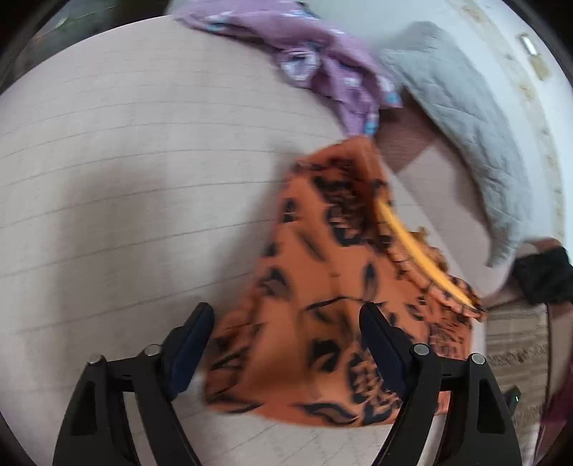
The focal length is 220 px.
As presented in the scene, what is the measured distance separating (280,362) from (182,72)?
284 mm

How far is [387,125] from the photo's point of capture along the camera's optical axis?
37.0 cm

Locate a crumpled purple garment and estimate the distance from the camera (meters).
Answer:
(322, 68), 0.233 meters

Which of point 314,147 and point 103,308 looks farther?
point 314,147

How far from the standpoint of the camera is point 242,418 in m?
0.10

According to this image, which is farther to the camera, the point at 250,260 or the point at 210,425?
the point at 250,260

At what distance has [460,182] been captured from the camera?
35.9 cm

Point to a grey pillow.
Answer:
(461, 118)

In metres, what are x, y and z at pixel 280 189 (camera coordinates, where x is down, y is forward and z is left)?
(-0.048, 0.183, 0.005)

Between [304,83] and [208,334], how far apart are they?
331 millimetres

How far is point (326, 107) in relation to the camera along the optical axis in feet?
0.95

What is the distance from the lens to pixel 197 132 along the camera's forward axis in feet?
0.51

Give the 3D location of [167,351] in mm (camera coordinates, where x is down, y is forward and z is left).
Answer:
(39, 67, 44)

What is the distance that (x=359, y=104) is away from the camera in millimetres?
270

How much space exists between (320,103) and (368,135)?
0.09 meters

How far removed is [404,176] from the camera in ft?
1.33

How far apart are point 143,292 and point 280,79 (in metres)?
0.32

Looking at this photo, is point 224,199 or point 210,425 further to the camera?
point 224,199

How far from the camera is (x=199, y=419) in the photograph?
8.7 cm
